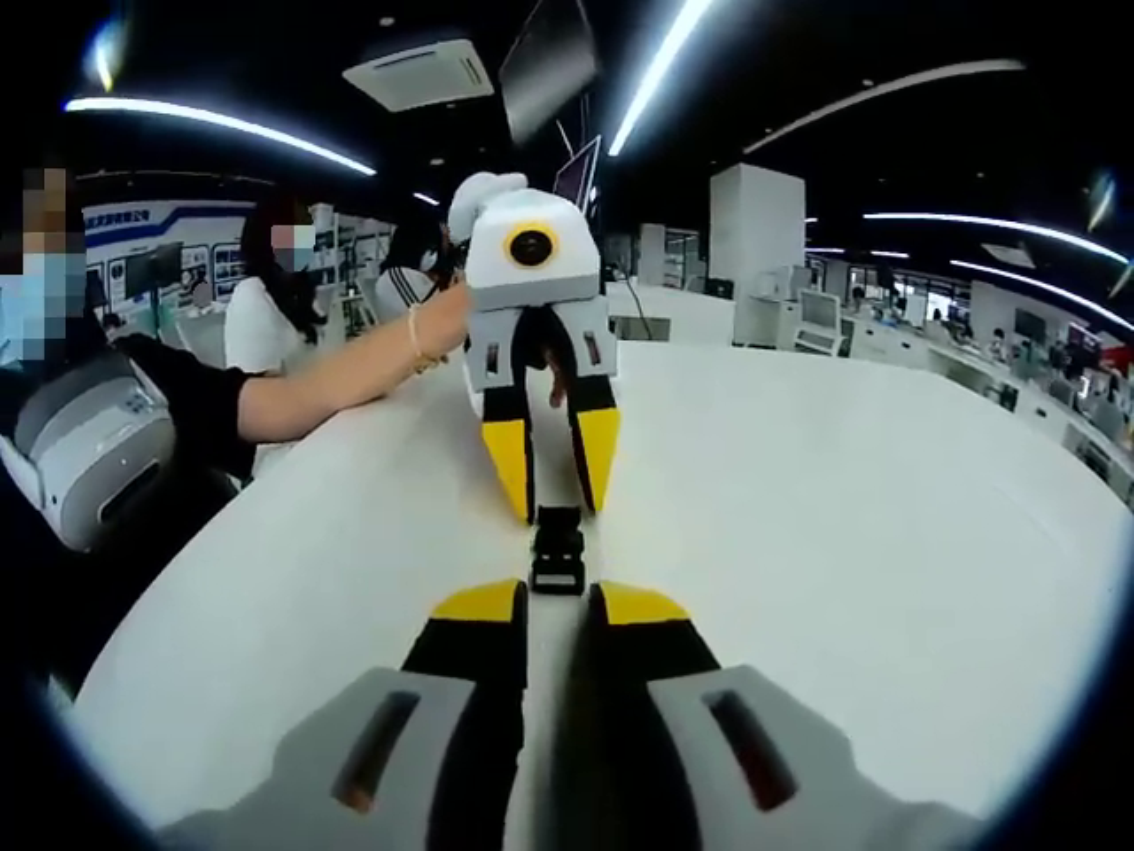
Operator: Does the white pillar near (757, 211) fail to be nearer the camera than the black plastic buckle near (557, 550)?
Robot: Yes.
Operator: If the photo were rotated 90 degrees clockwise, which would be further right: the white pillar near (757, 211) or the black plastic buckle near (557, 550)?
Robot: The white pillar.
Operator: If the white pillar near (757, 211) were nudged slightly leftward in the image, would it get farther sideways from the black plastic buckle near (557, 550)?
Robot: No.
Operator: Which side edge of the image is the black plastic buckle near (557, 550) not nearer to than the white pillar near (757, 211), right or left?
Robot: Right.
